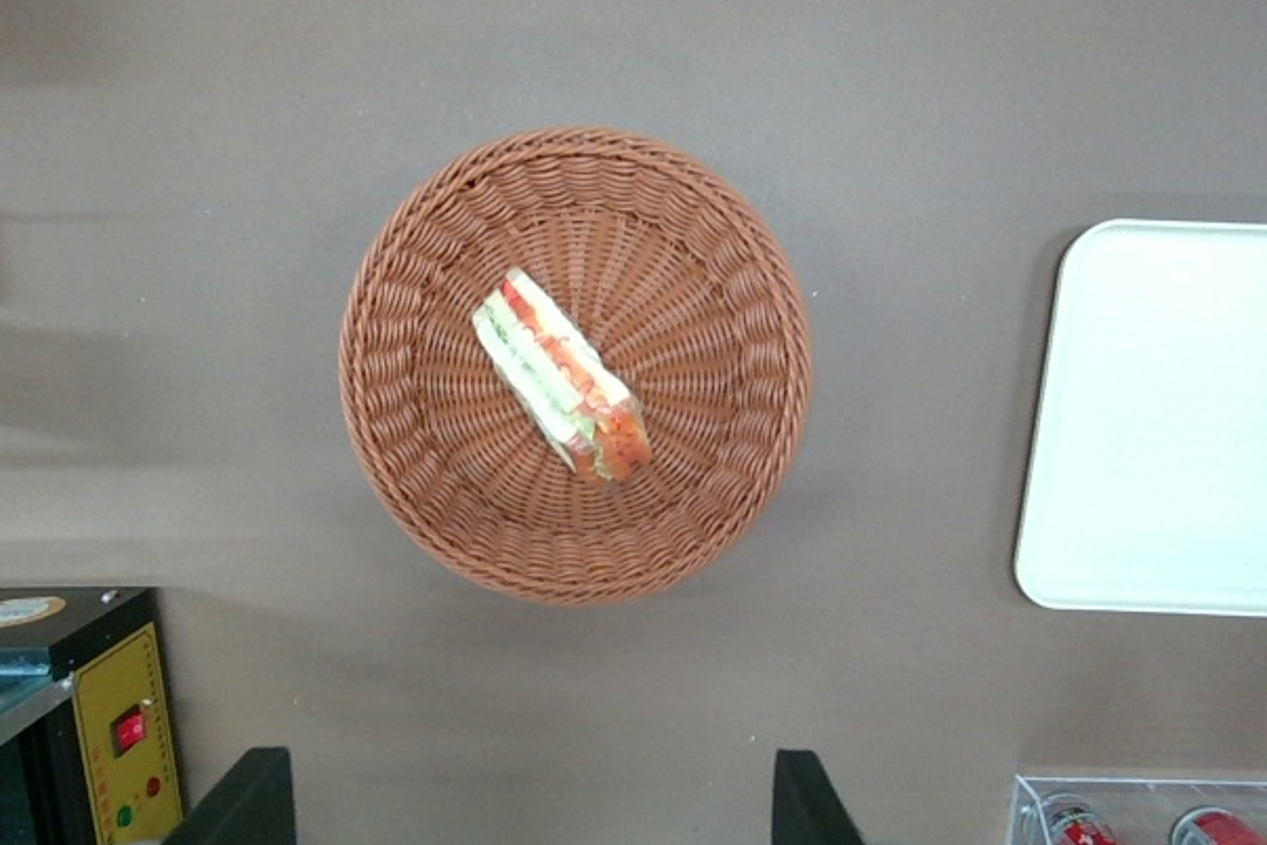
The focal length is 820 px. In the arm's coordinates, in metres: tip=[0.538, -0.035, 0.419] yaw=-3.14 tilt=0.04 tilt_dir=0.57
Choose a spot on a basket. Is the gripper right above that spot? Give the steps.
Basket: pixel (658, 259)
Going straight down, the gripper lands at: (599, 464)
Offset right in the image ≈ 0.040 m
Offset up in the image ≈ 0.137 m
Image right, in the arm's axes = (cos(yaw), sin(yaw)) = (cos(-3.14), sin(-3.14)) = (-1.000, -0.002)
Image up, in the arm's axes = (-sin(yaw), cos(yaw)) = (0.002, -1.000)
Move = offset right · image right + offset up · image up = 0.040 · (-1.000, -0.002) + 0.137 · (0.002, -1.000) = (-0.040, -0.137) m
Goal = tip + move = (0.538, -0.035) + (-0.040, -0.137) = (0.498, -0.172) m
Distance to move = √((-0.040)² + (-0.137)²) = 0.143 m
Lined up (within 0.02 m)? 0.143 ≥ 0.02, so no
